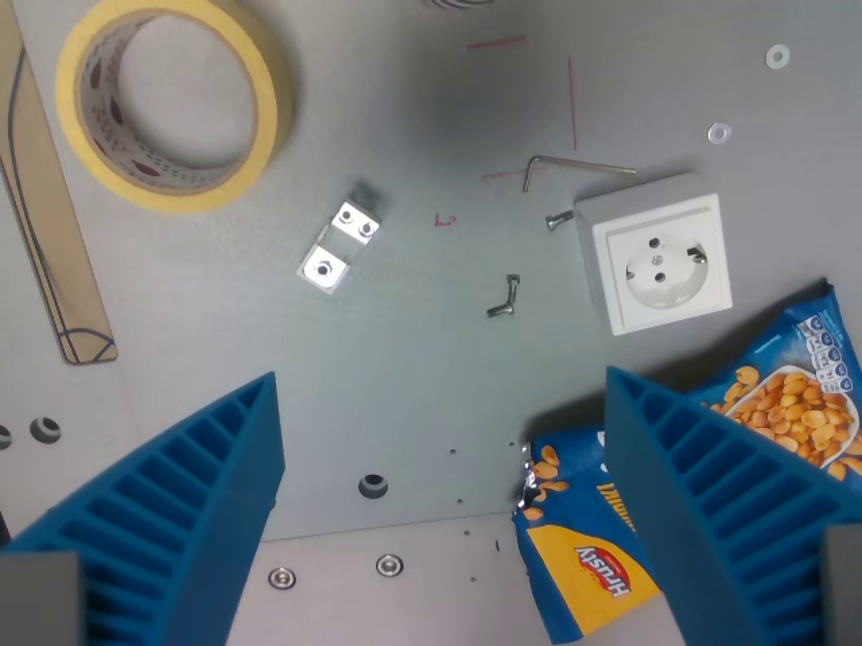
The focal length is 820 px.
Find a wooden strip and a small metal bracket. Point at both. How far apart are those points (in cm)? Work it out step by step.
Wooden strip: pixel (47, 229), depth ≈ 43.9 cm
Small metal bracket: pixel (340, 246), depth ≈ 41.9 cm
Gap in the image plane ≈ 15.8 cm
Depth gap = 43.9 − 41.9 = 2.0 cm
Distance = √(gap in the image plane² + depth gap²) = √(15.8² + 2.0²) = 15.9 cm
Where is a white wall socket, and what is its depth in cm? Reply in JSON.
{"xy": [660, 263], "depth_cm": 40.9}
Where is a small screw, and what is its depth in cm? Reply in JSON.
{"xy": [511, 290], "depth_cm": 45.4}
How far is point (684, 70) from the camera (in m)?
0.413
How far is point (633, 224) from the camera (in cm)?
39.9
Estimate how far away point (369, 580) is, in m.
0.516
